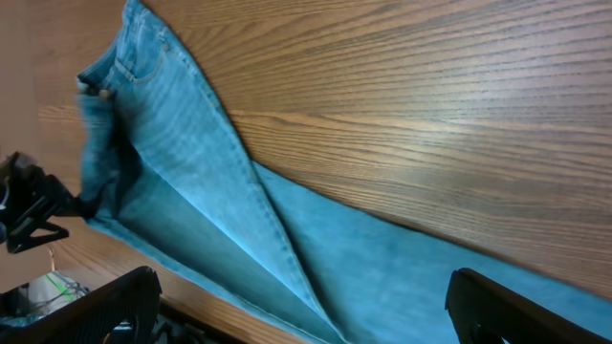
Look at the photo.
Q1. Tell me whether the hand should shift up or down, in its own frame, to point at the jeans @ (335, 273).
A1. Move down.

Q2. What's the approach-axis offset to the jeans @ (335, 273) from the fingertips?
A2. 9.3 inches.

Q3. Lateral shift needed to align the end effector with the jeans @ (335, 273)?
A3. For the jeans @ (335, 273): 1.6 inches right.

